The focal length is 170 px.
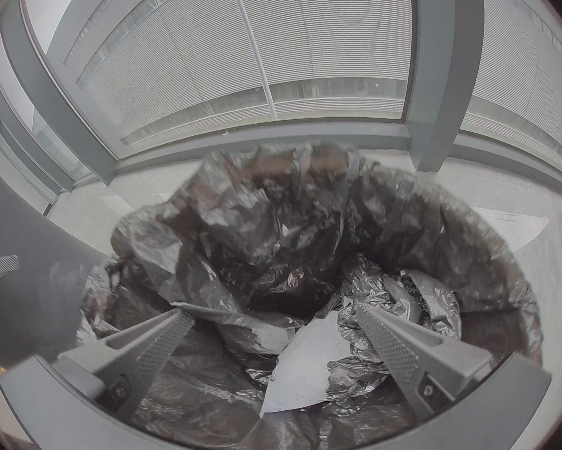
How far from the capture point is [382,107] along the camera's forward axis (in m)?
0.38

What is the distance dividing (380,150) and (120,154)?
1.26 m

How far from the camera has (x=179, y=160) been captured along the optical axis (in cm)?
60.0

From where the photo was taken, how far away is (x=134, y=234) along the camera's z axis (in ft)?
0.26

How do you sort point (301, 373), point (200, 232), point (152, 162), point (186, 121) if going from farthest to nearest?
point (152, 162) → point (186, 121) → point (301, 373) → point (200, 232)

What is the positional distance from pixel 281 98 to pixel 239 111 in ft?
0.47

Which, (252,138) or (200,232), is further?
(252,138)

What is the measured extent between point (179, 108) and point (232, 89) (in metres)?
0.22

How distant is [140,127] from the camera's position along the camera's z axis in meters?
0.55

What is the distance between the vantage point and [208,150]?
0.54 metres

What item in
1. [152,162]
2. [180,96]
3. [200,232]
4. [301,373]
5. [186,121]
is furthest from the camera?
[152,162]

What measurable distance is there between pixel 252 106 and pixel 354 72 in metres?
0.30

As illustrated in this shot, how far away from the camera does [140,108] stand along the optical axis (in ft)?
1.53

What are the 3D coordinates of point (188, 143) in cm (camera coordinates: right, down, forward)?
(-35.6, -31.4, 57.4)

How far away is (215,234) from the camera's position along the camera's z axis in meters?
0.10

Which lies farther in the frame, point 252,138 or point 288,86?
point 252,138

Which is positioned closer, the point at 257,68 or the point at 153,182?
the point at 257,68

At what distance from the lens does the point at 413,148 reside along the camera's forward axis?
0.35 metres

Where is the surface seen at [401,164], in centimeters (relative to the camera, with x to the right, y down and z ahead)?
(30.8, -15.0, 37.4)

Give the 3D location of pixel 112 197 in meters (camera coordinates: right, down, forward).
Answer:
(-0.855, -0.136, 0.643)

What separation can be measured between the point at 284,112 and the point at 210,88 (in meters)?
0.24

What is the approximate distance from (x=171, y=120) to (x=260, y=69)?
1.323 ft

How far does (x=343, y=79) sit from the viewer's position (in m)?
0.34
